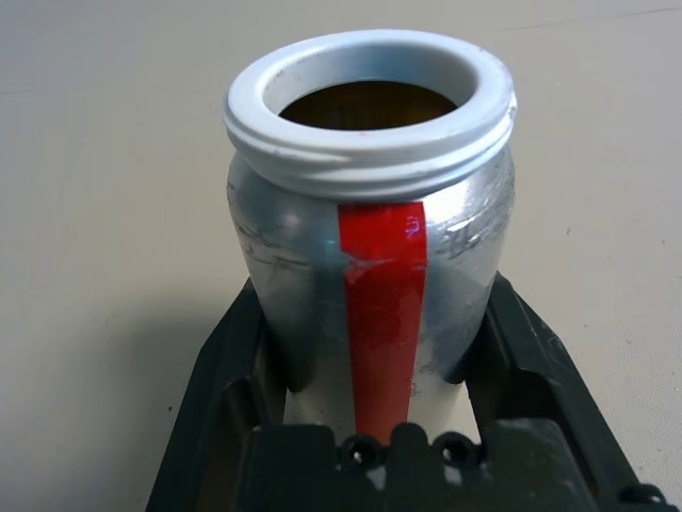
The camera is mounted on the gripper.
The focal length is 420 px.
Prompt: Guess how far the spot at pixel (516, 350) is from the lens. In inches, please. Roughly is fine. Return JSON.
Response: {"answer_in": 3}

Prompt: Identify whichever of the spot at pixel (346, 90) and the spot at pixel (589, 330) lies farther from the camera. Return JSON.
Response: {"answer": "spot at pixel (589, 330)"}

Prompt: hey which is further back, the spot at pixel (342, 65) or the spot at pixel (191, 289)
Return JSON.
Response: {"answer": "spot at pixel (191, 289)"}

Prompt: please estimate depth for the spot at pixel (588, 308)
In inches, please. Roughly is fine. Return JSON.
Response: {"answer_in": 6}

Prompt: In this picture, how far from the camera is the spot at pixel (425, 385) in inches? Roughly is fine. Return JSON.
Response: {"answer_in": 4}

